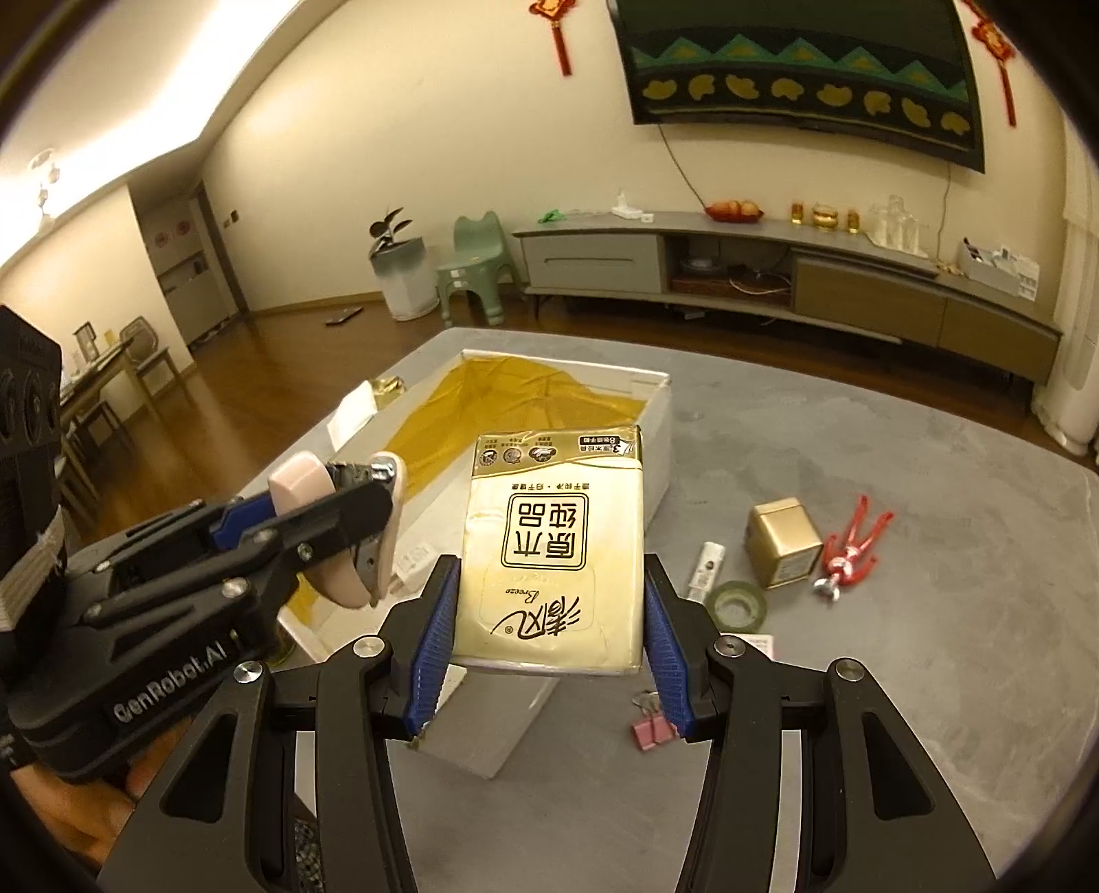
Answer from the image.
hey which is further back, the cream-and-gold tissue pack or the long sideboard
long sideboard
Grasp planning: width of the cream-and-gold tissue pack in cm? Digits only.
4.9
